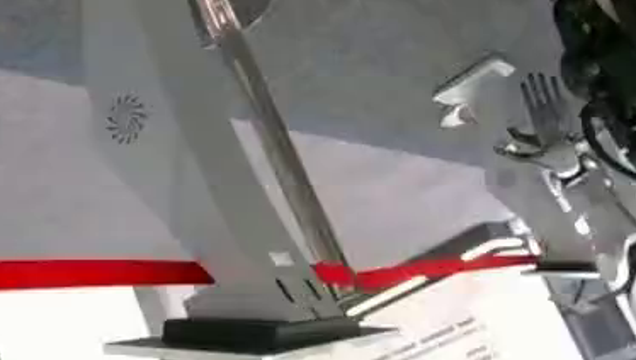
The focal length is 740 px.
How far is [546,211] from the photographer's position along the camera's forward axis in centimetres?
315.1

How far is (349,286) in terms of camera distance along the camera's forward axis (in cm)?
174.7

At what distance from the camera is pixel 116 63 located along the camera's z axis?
1347mm

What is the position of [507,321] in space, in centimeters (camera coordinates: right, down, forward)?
(184.8, 142.0, 748.1)

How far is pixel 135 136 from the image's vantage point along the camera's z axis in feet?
4.321

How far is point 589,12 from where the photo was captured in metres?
1.948

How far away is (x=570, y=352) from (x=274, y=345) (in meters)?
6.808

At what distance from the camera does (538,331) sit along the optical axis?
24.215 ft

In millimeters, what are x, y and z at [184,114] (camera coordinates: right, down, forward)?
(-240, -115, 1307)

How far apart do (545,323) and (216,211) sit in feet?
21.978

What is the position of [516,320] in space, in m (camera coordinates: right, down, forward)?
(1.923, 1.397, 7.458)

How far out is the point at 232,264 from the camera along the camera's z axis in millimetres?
1224

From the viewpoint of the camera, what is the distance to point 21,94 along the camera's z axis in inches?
80.36

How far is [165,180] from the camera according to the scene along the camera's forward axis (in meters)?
1.283
